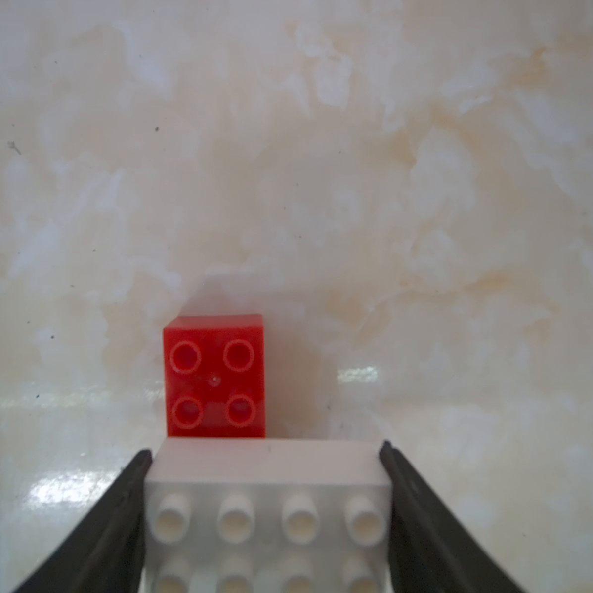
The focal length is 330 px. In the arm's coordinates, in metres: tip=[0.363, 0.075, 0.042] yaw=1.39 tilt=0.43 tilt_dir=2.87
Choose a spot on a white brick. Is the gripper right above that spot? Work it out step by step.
White brick: pixel (268, 507)
Going straight down, the gripper lands at: (269, 476)
Gap right in the image ≈ -0.002 m
Gap up in the image ≈ 0.005 m (measured parallel to the ground, though from here the point appears below the landing spot)
Image right, in the arm's axes = (cos(yaw), sin(yaw)) = (cos(1.39), sin(1.39)) = (0.180, 0.984)
Image up, in the arm's axes = (-sin(yaw), cos(yaw)) = (-0.984, 0.180)
Move = gap right * image right + gap up * image up = -0.002 * (0.180, 0.984) + 0.005 * (-0.984, 0.180) = (-0.005, -0.001) m
Goal = tip + move = (0.363, 0.075) + (-0.005, -0.001) = (0.358, 0.074) m
Length of the move = sqrt((-0.005)^2 + (-0.001)^2) = 0.005 m
Lined up (within 0.02 m)? 0.005 < 0.02, so yes
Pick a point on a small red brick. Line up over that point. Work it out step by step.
Small red brick: pixel (214, 376)
Going straight down, the gripper lands at: (269, 476)
Gap right in the image ≈ -0.018 m
Gap up in the image ≈ 0.024 m
Image right, in the arm's axes = (cos(yaw), sin(yaw)) = (cos(1.39), sin(1.39)) = (0.180, 0.984)
Image up, in the arm's axes = (-sin(yaw), cos(yaw)) = (-0.984, 0.180)
Move = gap right * image right + gap up * image up = -0.018 * (0.180, 0.984) + 0.024 * (-0.984, 0.180) = (-0.027, -0.013) m
Goal = tip + move = (0.363, 0.075) + (-0.027, -0.013) = (0.336, 0.062) m
Length of the move = sqrt((-0.027)^2 + (-0.013)^2) = 0.030 m
Already lined up (within 0.02 m)? 0.030 >= 0.02, so no
